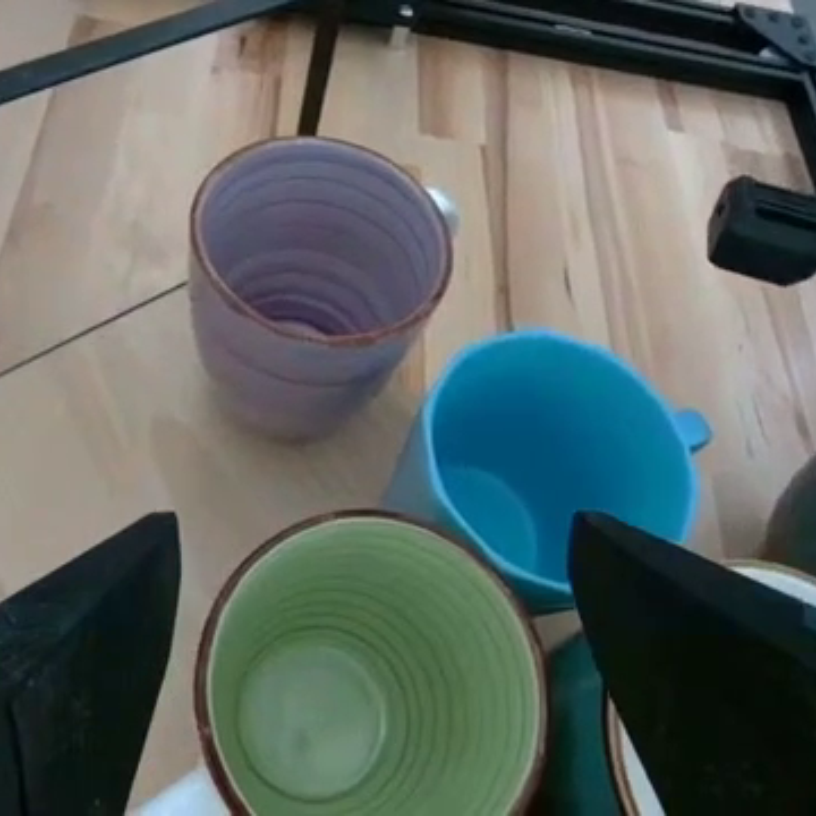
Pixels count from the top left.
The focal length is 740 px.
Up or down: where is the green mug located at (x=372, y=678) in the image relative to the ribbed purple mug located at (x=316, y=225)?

Down.

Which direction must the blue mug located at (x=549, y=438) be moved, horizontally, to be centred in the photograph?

Left.

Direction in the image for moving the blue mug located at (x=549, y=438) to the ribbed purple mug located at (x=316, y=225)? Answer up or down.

Up.

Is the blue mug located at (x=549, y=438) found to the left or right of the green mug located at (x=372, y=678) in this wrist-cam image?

Right.

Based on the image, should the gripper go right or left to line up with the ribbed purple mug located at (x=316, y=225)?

Left.

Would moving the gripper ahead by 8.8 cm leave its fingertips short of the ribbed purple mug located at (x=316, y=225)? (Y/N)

Y.

